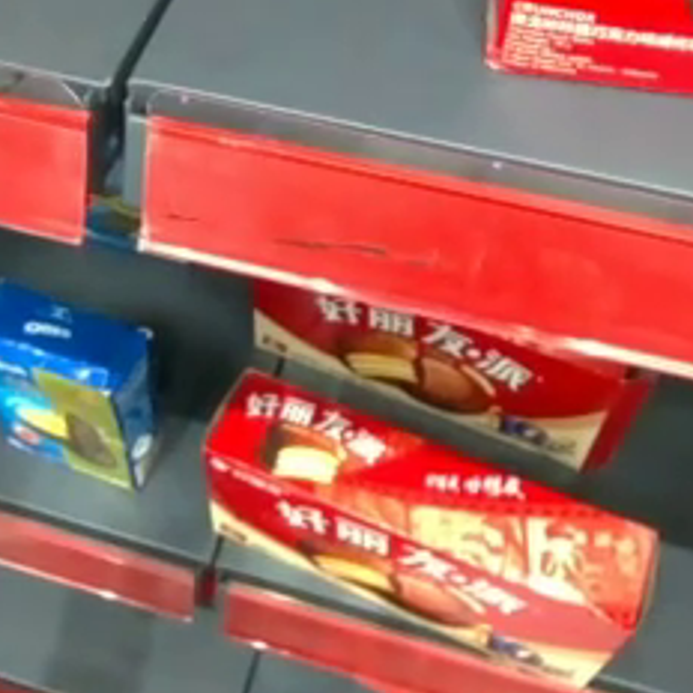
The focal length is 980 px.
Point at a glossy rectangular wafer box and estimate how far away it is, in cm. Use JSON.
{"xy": [491, 557], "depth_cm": 50.0}
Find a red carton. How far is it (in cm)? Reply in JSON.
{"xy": [551, 404], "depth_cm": 60.0}
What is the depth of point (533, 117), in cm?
27.6
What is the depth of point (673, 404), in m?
0.665
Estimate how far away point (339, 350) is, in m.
0.663
